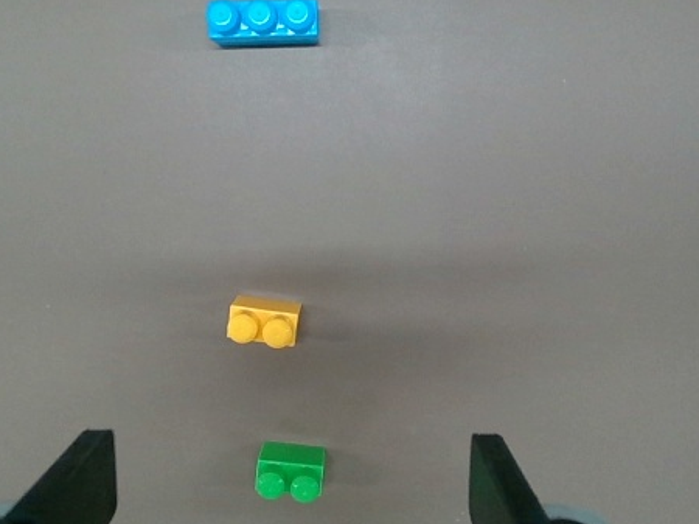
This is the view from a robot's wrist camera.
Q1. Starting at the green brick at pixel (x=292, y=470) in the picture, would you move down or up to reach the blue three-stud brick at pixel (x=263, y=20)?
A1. Up.

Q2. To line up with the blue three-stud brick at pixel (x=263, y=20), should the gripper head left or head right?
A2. Left.

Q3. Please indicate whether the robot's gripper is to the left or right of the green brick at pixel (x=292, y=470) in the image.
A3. Right.

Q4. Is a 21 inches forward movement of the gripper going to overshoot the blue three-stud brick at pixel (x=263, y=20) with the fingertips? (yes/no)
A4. Yes.

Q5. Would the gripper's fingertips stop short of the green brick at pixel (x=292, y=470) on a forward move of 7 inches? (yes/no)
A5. Yes.

